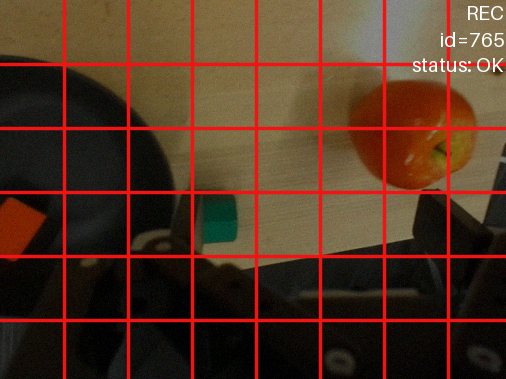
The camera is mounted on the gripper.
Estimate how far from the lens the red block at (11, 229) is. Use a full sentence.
Measured from the camera, the red block at (11, 229) is 26 cm away.

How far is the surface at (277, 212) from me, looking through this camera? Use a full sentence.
The surface at (277, 212) lies at roughly 35 cm from the camera.

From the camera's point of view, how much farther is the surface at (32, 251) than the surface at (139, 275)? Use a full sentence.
The distance from the camera to the surface at (32, 251) exceeds that to the surface at (139, 275) by 18 cm.

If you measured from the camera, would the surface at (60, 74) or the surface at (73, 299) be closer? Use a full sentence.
Weighing the surface at (60, 74) against the surface at (73, 299) for camera distance, the nearer is the surface at (73, 299).

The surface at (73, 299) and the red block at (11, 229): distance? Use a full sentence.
The actual distance between the surface at (73, 299) and the red block at (11, 229) is close to 21 cm.

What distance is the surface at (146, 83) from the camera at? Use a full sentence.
From where the picture was taken, the surface at (146, 83) is about 27 cm away.

